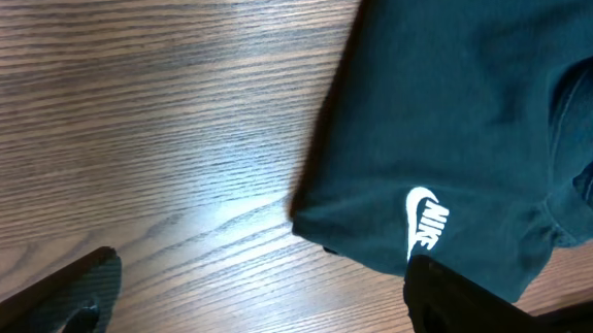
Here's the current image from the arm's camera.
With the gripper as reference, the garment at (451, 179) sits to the right.
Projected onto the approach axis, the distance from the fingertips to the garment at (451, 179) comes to 4.0 inches.
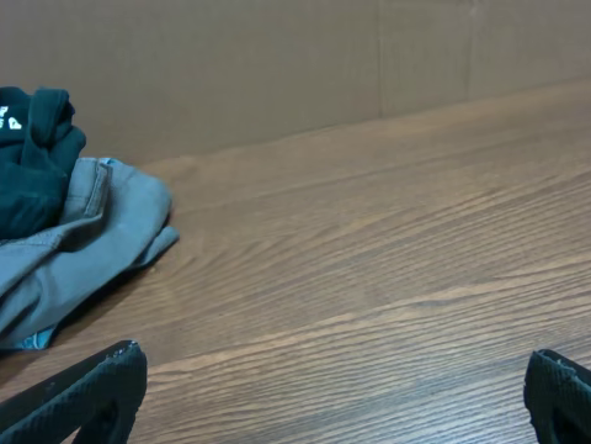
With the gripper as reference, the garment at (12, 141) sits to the left.
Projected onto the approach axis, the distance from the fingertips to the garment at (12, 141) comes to 9.9 inches.
